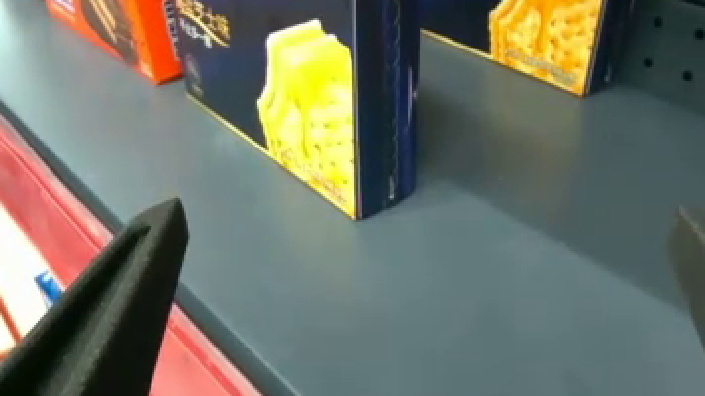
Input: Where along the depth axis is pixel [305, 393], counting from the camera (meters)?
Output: 0.226
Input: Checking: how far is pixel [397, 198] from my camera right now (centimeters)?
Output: 31.2
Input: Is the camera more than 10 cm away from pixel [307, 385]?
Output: Yep
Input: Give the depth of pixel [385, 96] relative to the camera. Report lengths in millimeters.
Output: 278
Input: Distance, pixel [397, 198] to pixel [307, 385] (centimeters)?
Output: 11.4
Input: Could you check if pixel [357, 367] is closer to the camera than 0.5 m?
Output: Yep
